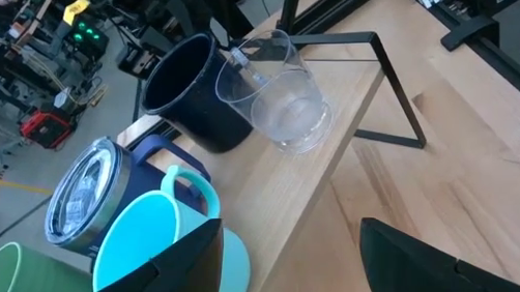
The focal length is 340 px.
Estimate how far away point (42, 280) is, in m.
0.26
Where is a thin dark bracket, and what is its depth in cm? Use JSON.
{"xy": [365, 37], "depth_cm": 27.7}
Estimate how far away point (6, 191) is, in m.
4.59
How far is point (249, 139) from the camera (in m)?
0.36
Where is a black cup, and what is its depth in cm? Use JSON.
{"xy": [180, 99], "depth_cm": 30.2}
